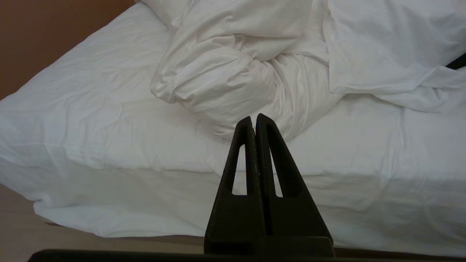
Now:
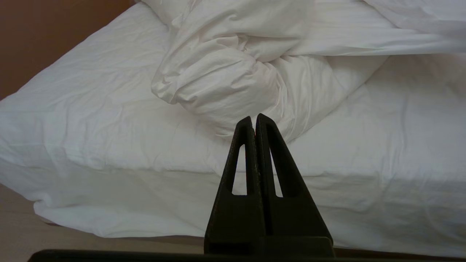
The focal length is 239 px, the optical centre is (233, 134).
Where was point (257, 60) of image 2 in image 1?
[254, 59]
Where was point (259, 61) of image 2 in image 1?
[257, 60]
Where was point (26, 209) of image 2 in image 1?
[25, 209]
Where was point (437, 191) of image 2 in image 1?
[436, 190]
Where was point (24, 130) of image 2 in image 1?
[24, 130]
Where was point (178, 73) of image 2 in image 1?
[175, 73]
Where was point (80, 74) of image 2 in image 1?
[80, 74]
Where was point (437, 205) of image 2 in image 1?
[436, 205]
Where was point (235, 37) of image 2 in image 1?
[231, 36]
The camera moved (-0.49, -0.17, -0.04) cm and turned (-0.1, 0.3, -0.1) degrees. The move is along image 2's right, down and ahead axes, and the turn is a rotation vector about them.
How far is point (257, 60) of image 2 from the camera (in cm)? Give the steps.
In image 1: (254, 59)
Lens distortion: small
With the camera's turn undone = (254, 59) rotated by (0.1, -0.3, 0.1) degrees = (253, 59)
Disparity in x = 253 - 257 = -4 px, too small to triangulate
Estimated depth: about 43.1 cm
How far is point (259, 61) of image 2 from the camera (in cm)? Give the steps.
In image 1: (257, 60)
Lens distortion: small
With the camera's turn undone = (257, 60) rotated by (0.1, -0.3, 0.1) degrees = (256, 60)
Disparity in x = 256 - 259 = -3 px, too small to triangulate
Estimated depth: about 43.5 cm
